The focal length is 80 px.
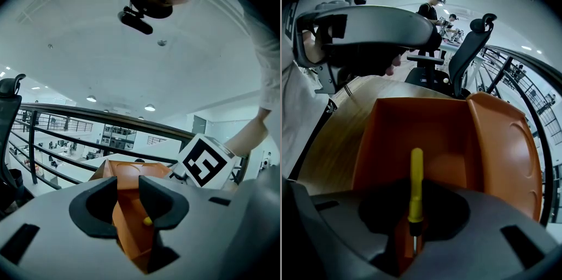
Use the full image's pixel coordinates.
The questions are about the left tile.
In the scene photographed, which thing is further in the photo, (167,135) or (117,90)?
(117,90)

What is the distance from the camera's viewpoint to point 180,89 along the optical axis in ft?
9.256

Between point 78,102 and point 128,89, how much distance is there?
11.730 feet

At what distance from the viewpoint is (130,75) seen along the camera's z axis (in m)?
2.616

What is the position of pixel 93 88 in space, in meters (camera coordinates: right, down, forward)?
(-2.293, -2.632, 3.334)

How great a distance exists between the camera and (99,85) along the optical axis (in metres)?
3.219

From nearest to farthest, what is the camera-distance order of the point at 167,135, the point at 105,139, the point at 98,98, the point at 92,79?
1. the point at 167,135
2. the point at 92,79
3. the point at 98,98
4. the point at 105,139

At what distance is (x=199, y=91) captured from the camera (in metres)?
1.956

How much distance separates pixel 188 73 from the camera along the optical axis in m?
2.096

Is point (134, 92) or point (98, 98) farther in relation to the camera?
point (98, 98)

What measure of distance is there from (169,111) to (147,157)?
12.550ft

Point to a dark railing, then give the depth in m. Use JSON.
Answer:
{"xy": [92, 118], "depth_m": 0.449}

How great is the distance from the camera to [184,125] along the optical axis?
327.2 centimetres

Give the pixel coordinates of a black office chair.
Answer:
[1, 125]

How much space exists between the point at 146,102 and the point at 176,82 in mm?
2101

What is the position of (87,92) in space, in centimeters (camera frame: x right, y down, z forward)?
(-280.0, -265.4, 358.9)

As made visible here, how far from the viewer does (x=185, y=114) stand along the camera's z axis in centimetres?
290.2

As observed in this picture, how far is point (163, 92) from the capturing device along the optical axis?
3.446 m

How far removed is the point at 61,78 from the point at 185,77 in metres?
4.935
